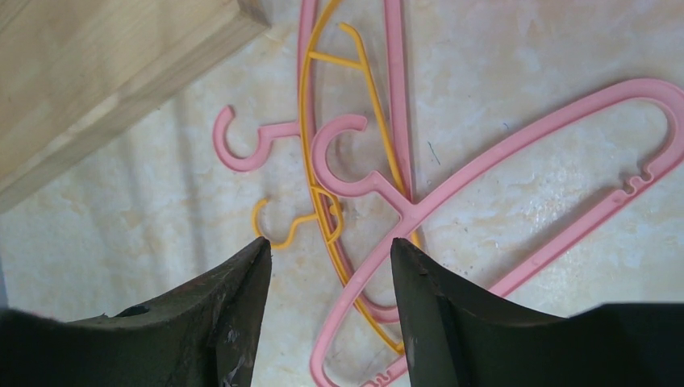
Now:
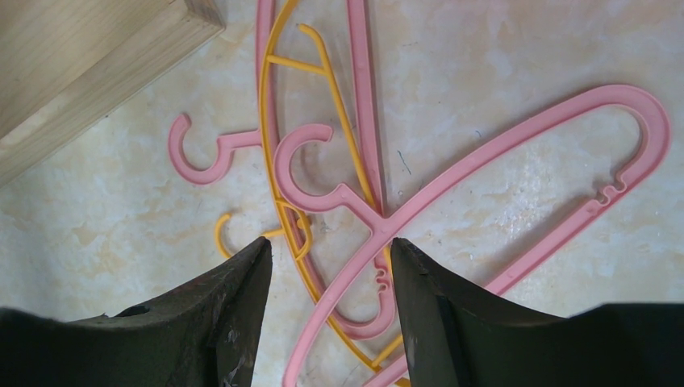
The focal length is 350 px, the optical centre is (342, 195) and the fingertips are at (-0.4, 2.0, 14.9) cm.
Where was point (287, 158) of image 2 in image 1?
[323, 146]
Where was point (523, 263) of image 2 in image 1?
[547, 252]
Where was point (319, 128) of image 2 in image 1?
[354, 118]
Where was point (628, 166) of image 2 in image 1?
[655, 158]
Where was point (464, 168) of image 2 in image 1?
[490, 158]
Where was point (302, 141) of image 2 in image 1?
[338, 131]
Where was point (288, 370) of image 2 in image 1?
[314, 352]
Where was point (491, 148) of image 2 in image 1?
[517, 140]
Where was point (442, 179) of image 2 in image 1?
[469, 168]
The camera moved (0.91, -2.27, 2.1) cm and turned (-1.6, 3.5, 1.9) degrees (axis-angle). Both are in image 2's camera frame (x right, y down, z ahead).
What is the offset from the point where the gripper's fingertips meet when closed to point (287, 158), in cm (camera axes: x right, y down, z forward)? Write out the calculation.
Match in image 1: (323, 146)
Lens distortion: small
Without the rotation = (323, 146) rotated by (1.6, -3.5, -1.9) degrees = (300, 137)
Shift in y = 137 - 158 = -21 px
Pixels from centre = 137 - 195 = -58 px
Depth = (focal length * move down - pixels from centre * move ahead) / shift = (350 * (-2.27) - (-58) * 2.1) / (-21) = (-794.5 - (-121.8)) / (-21) = -672.7 / (-21) = 32.0 cm
Right of the camera = (x - centre x) * depth / focal length = (287 - 342) * 32.0 / 350 = -5.0 cm
Down from the camera = (y - centre y) * depth / focal length = (158 - 195) * 32.0 / 350 = -3.4 cm
Offset = (right, down, depth) - fingertips = (-5.0, -3.4, 32.0) - (-0.4, 2.0, 14.9) = (-4.6, -5.4, 17.1) cm
Between the fingers? no
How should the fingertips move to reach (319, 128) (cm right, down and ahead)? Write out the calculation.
Match in image 1: (354, 118)
Lens distortion: small
Without the rotation = (354, 118) rotated by (1.6, -3.5, -1.9) degrees = (330, 108)
Shift in y = 108 - 128 = -20 px
Pixels from centre = 108 - 195 = -87 px
Depth = (focal length * move down - pixels from centre * move ahead) / shift = (350 * (-2.27) - (-87) * 2.1) / (-20) = (-794.5 - (-182.7)) / (-20) = -611.8 / (-20) = 30.6 cm
Right of the camera = (x - centre x) * depth / focal length = (319 - 342) * 30.6 / 350 = -2.0 cm
Down from the camera = (y - centre y) * depth / focal length = (128 - 195) * 30.6 / 350 = -5.9 cm
Offset = (right, down, depth) - fingertips = (-2.0, -5.9, 30.6) - (-0.4, 2.0, 14.9) = (-1.6, -7.9, 15.7) cm
Between the fingers? no
